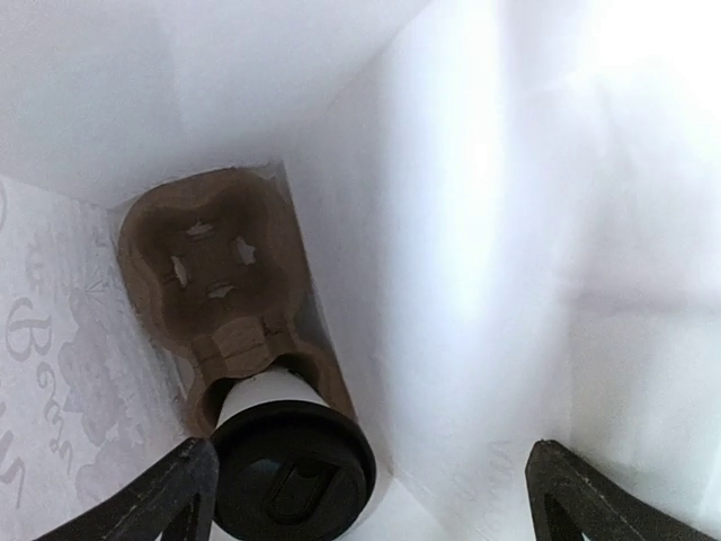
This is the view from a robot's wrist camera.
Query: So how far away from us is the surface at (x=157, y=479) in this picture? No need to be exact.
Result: 7 cm.
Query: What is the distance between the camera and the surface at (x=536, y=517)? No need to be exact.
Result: 9 cm.
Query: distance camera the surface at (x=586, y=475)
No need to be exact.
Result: 7 cm.
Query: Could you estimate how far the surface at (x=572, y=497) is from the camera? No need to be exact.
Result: 7 cm.
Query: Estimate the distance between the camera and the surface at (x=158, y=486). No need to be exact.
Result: 7 cm.
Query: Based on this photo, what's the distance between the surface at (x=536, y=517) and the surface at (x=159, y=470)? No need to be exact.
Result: 10 cm.
